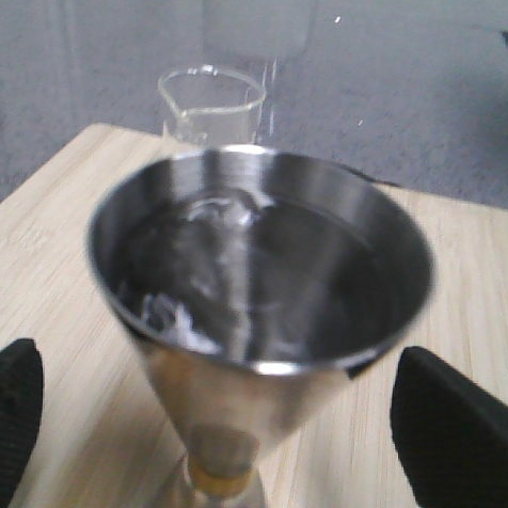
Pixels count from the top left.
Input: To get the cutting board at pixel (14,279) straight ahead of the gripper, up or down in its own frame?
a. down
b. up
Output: a
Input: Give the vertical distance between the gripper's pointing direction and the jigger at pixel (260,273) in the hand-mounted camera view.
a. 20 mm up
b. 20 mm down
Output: a
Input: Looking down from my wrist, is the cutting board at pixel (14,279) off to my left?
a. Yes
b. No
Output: a
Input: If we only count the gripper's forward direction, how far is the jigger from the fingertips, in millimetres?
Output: 12 mm.
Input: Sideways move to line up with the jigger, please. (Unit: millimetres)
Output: 9 mm to the right.
